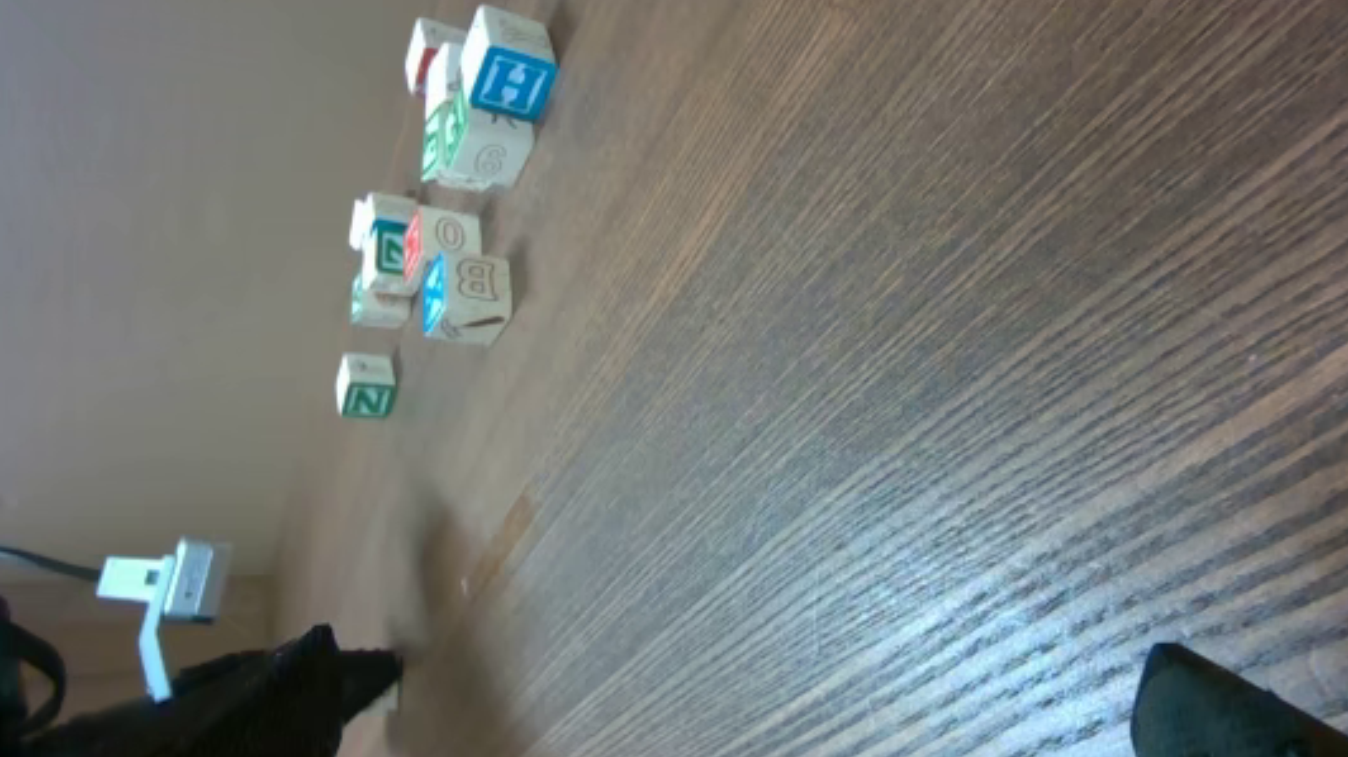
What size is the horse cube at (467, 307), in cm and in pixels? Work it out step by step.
Actual size ≈ 3.9 cm
Endpoints: (467, 254), (467, 343)
Apparent size = 343 - 254 = 89 px
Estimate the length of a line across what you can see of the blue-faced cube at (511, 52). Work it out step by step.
Actual size ≈ 4.0 cm
Endpoints: (492, 110), (523, 19)
Apparent size = √((523 - 492)² + (110 - 19)²) = 96 px
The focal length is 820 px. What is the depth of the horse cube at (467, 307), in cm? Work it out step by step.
Distance = focal length · actual size / apparent size = 820 · 3.9 / 89 = 35.9 cm
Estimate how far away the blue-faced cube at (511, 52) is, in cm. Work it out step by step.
Distance = focal length · actual size / apparent size = 820 · 4.0 / 96 = 34.2 cm
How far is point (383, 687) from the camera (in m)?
0.445
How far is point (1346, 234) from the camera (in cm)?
10.5
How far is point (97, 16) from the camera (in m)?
0.480
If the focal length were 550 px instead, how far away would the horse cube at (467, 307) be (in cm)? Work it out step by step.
Distance = focal length · actual size / apparent size = 550 · 3.9 / 89 = 24.1 cm
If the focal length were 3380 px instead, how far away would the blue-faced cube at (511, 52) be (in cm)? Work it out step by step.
Distance = focal length · actual size / apparent size = 3380 · 4.0 / 96 = 140.8 cm
